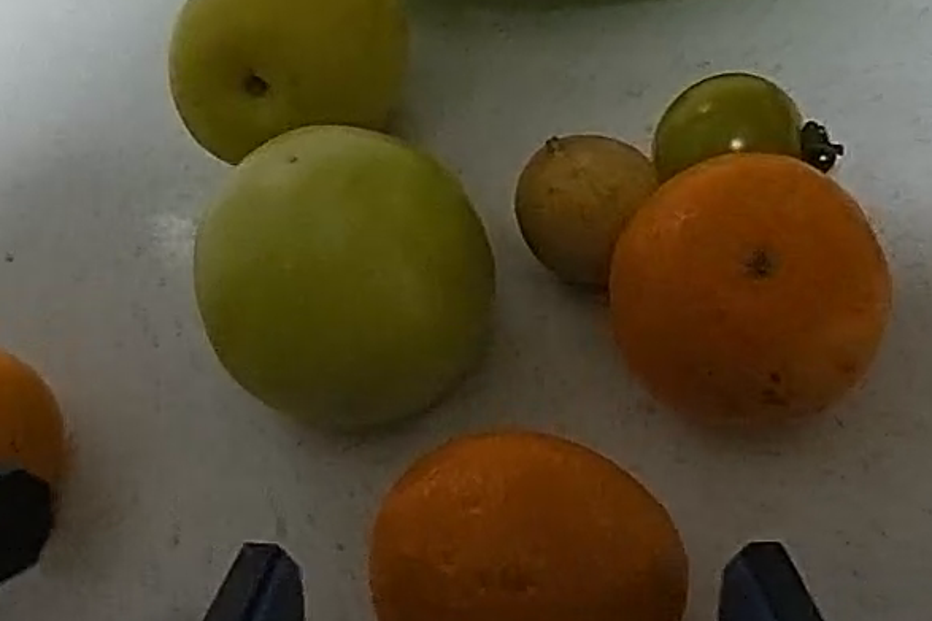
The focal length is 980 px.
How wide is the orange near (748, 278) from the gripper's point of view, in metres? Close to 0.041 metres.
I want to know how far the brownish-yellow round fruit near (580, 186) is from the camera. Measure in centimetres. I'd estimate 16.2 centimetres.
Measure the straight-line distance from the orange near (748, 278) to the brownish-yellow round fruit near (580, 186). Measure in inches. Somewhere around 1.6 inches.
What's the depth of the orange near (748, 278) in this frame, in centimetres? Roughly 13.2 centimetres from the viewpoint.
